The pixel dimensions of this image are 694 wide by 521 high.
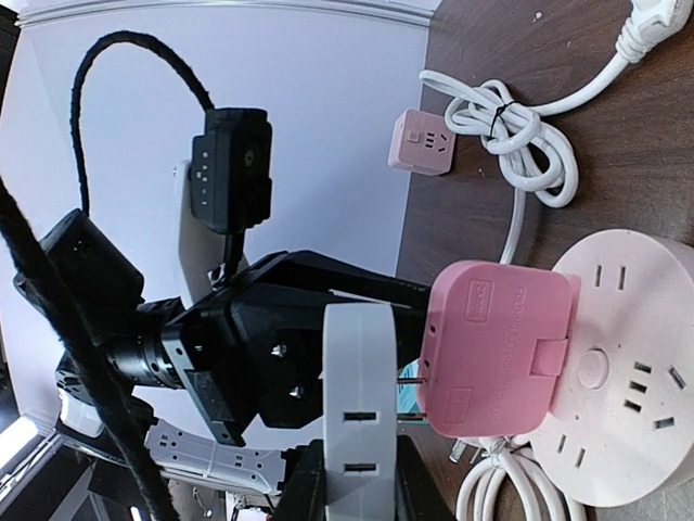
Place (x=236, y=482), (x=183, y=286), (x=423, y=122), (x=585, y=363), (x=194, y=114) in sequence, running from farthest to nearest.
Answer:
1. (x=194, y=114)
2. (x=236, y=482)
3. (x=423, y=122)
4. (x=183, y=286)
5. (x=585, y=363)

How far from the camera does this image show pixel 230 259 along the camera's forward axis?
0.581 ft

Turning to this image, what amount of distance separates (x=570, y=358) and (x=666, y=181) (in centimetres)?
8.1

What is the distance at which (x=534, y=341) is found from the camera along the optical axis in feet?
0.397

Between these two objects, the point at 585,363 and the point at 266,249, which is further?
the point at 266,249

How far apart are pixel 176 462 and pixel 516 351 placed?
1.529ft

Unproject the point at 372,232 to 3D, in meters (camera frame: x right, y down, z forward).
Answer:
(0.035, -0.044, 0.631)

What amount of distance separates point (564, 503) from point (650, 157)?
0.162m

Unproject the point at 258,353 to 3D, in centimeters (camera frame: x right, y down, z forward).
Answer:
(-4.0, 4.0, 14.9)

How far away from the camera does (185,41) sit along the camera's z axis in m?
0.561

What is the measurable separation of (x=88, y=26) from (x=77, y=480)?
375.8 centimetres

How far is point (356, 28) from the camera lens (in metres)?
0.577

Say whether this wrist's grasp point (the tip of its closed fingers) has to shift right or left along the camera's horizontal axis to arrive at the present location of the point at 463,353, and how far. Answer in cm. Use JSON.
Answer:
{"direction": "right", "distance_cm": 3.6}

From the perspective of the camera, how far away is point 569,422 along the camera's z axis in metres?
0.113

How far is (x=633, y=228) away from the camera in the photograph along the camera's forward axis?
0.125 m

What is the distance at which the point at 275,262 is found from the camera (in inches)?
7.40

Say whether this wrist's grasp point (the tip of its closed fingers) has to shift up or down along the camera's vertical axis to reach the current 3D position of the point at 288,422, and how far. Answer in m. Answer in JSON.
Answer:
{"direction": "down", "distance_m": 0.020}

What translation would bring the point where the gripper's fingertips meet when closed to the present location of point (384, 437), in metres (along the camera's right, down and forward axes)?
(0.005, -0.015, -0.018)

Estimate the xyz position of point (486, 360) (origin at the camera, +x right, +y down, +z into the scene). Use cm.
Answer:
(4.7, 3.6, 11.9)

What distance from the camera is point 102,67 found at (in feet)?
1.808

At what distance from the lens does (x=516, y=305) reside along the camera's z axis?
12.0 centimetres

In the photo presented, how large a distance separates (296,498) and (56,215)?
0.812 m

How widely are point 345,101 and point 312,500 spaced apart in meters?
0.620

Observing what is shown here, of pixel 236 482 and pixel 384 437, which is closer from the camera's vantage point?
pixel 384 437

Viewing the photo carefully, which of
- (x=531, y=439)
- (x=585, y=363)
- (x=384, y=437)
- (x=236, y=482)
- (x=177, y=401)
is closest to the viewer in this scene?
(x=384, y=437)

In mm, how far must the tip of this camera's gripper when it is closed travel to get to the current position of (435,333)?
49

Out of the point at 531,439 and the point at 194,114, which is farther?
the point at 194,114
